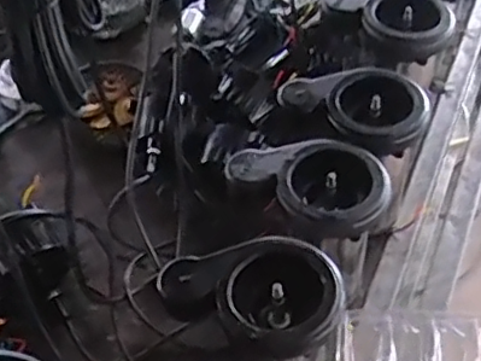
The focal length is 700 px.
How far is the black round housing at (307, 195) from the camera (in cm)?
74.4
